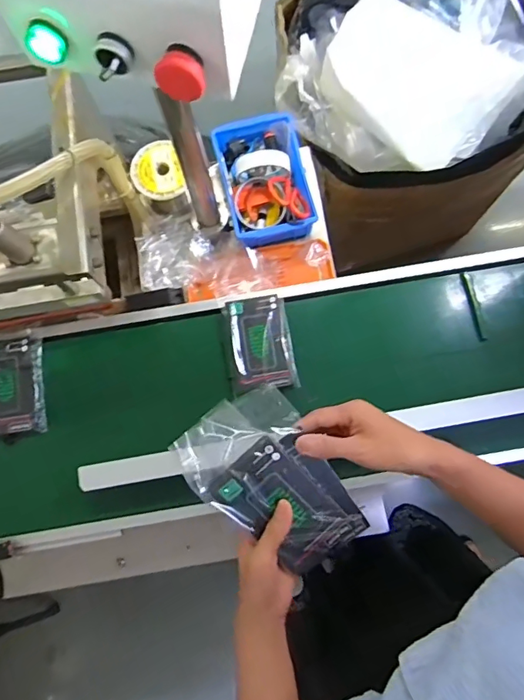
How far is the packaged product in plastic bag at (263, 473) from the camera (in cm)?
45.4
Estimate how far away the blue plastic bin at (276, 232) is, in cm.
78.2
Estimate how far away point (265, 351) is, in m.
0.659
